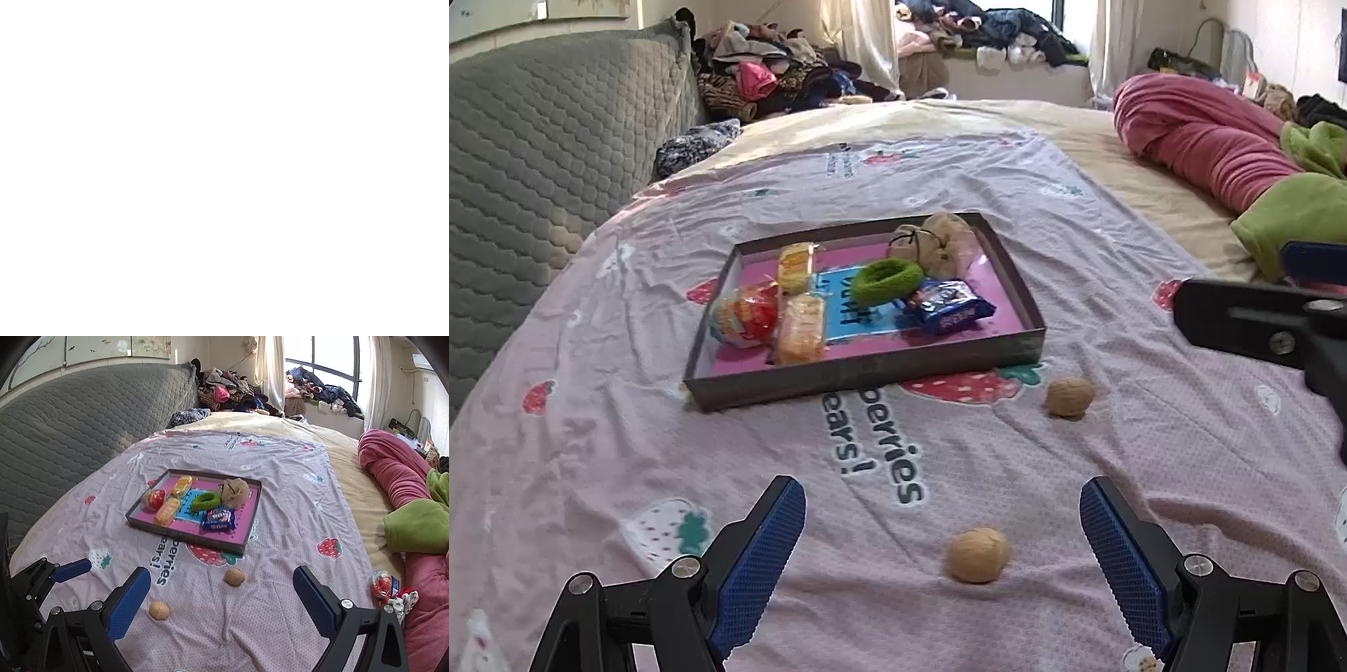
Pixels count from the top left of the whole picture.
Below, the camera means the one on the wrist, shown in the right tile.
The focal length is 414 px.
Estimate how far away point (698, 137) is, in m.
0.95
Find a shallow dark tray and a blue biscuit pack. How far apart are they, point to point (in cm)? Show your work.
Shallow dark tray: at (880, 373), depth ~ 31.9 cm
Blue biscuit pack: at (949, 307), depth ~ 34.6 cm
Offset in the image plane ~ 7.7 cm
Depth offset = 34.6 - 31.9 = 2.7 cm
Total distance = sqrt(offset in the image plane**2 + depth offset**2) = sqrt(7.7**2 + 2.7**2) = 8.2 cm
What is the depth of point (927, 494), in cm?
24.9
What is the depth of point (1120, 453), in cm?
26.1
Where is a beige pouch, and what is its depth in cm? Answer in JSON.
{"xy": [936, 242], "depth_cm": 40.6}
